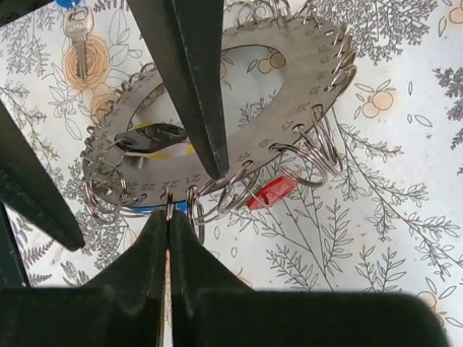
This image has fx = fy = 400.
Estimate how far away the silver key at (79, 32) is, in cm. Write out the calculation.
Physical size ≈ 5.1 cm
Edge pixels: (79, 6), (79, 76)
Size in the image = 76 - 6 = 70 px
Distance from the camera = focal length · physical size / size in the image = 400 · 5.1 / 70 = 29.1 cm
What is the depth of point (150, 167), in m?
0.18
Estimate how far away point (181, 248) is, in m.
0.10
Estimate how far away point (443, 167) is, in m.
0.20
